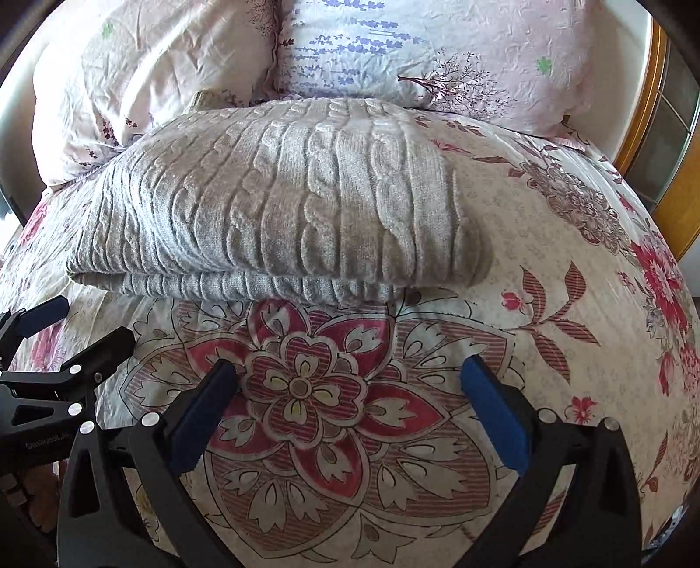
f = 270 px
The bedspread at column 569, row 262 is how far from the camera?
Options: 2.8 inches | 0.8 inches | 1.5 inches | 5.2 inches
5.2 inches
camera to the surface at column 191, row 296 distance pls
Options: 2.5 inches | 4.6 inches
4.6 inches
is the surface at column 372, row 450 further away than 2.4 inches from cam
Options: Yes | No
Yes
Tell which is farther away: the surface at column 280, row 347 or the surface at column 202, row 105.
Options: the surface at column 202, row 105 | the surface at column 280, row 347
the surface at column 202, row 105
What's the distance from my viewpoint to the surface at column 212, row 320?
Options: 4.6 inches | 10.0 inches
4.6 inches
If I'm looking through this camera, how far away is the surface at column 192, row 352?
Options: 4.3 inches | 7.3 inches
4.3 inches
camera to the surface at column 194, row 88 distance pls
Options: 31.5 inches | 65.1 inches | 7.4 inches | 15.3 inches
7.4 inches
